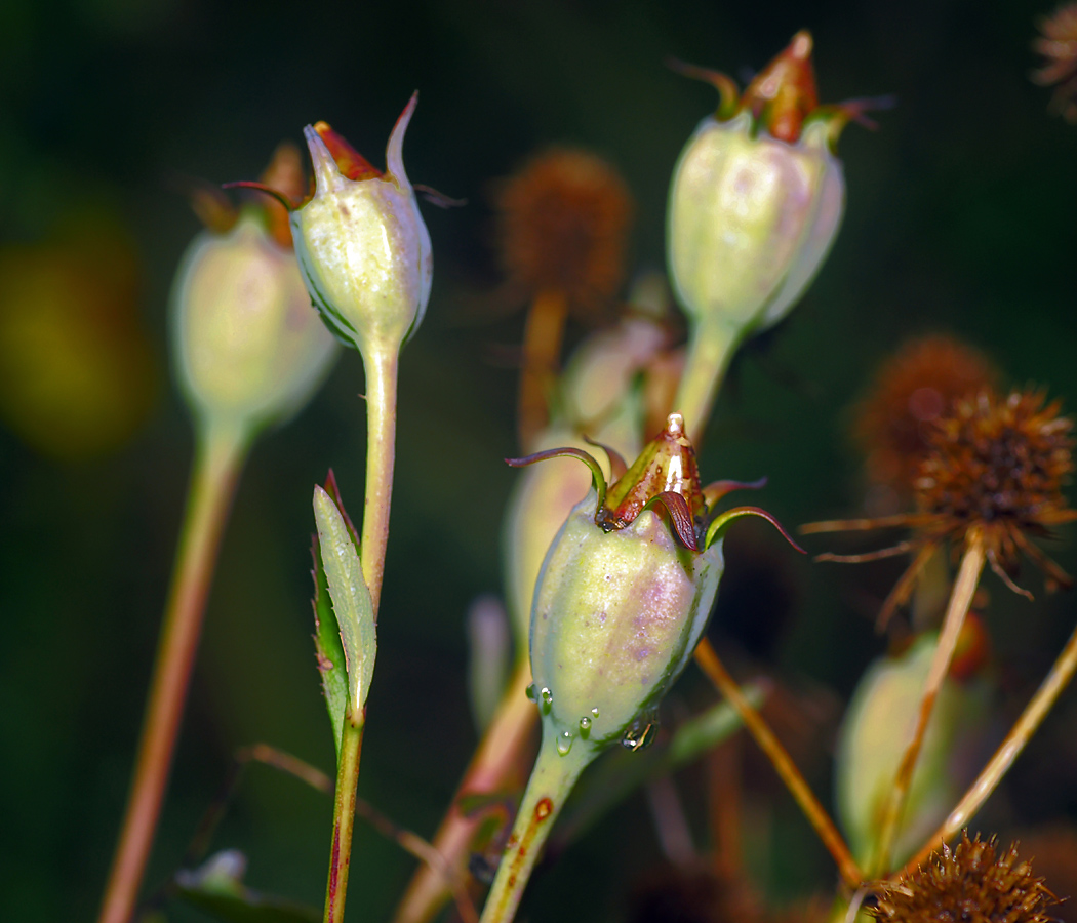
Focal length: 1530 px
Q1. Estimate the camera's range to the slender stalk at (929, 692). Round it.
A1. 10 cm

